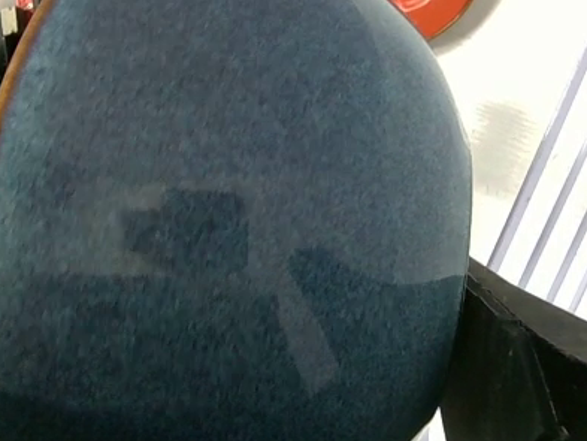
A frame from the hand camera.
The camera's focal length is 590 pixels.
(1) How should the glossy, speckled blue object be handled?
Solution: Grip it gently but securely by its edge, since its smooth, shiny surface could be slippery.
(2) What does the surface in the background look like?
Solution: It is a white surface with raised parallel ridges or grooves on part of it.
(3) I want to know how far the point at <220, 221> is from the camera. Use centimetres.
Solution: 7.3
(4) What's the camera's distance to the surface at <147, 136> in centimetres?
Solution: 7.1
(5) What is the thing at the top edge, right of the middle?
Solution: It is a red-orange object with a rounded edge, only partly in view.
